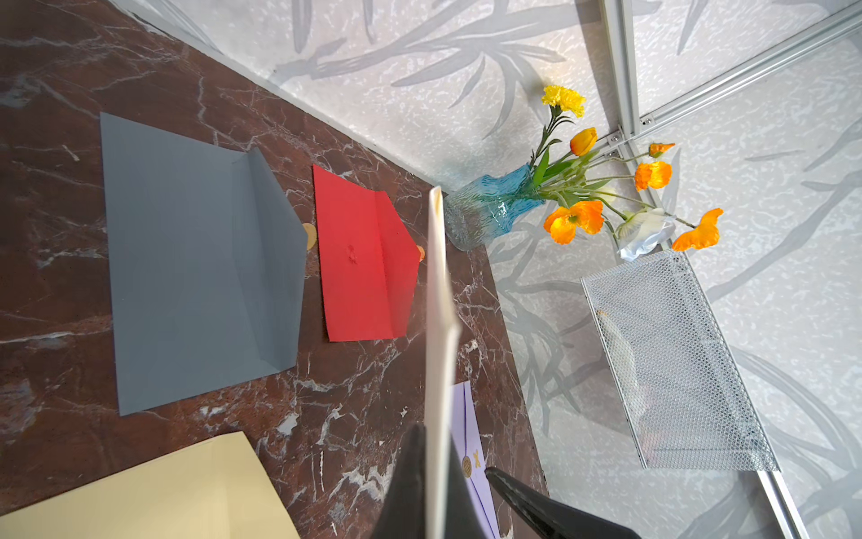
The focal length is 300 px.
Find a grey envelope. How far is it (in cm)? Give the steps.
Pixel: (208, 238)
Edge pixels: (201, 142), (217, 389)
Size in pixels = √((217 - 201)² + (389 - 142)²) = 248 px
Physical size ≈ 21.8 cm
Distance = focal length · physical size / size in pixels = 300 · 21.8 / 248 = 26.4 cm
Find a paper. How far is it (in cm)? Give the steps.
Pixel: (369, 253)
Edge pixels: (364, 188), (375, 339)
Size in pixels = √((375 - 364)² + (339 - 188)²) = 151 px
Physical size ≈ 21.7 cm
Distance = focal length · physical size / size in pixels = 300 · 21.7 / 151 = 43.1 cm
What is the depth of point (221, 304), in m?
0.266
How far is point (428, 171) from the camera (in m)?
0.695
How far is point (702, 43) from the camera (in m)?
0.529
